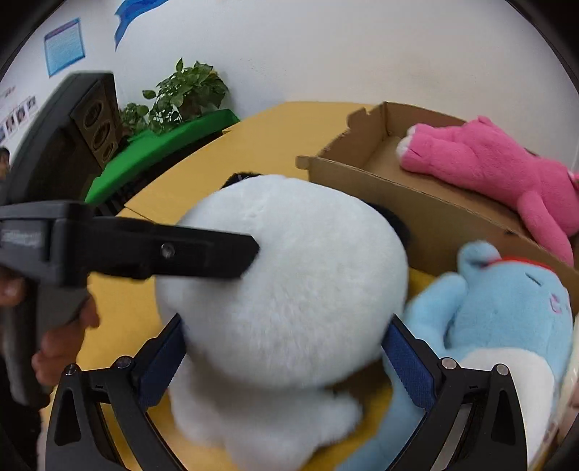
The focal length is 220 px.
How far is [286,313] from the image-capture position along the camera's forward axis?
87mm

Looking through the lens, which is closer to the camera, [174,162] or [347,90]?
[347,90]

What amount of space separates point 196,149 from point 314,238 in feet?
3.407

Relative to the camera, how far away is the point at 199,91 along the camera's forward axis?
76.7 cm

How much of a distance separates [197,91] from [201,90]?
0.078 feet

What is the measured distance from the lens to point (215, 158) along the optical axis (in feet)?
1.321

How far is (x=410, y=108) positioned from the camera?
31.5cm

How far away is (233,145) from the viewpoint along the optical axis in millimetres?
441

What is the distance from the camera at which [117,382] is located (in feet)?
0.159

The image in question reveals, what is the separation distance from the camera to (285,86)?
75.8cm

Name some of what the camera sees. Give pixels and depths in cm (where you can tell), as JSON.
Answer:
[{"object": "pink bear", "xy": [499, 170]}, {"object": "box", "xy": [398, 195]}, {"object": "blue plush", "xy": [507, 308]}, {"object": "potted plant", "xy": [180, 94], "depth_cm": 72.5}, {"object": "panda", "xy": [282, 283]}]

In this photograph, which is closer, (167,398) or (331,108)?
(167,398)

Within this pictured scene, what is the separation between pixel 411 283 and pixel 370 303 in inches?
3.62

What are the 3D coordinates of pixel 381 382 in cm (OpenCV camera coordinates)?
(5.9, 8.5, 11.4)

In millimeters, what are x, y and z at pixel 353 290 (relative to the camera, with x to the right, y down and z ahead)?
(29, 18, 93)

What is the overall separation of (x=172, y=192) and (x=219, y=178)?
0.087 m

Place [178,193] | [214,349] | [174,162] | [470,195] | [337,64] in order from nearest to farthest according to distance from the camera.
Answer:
[214,349]
[470,195]
[178,193]
[337,64]
[174,162]

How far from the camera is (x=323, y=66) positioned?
627 millimetres
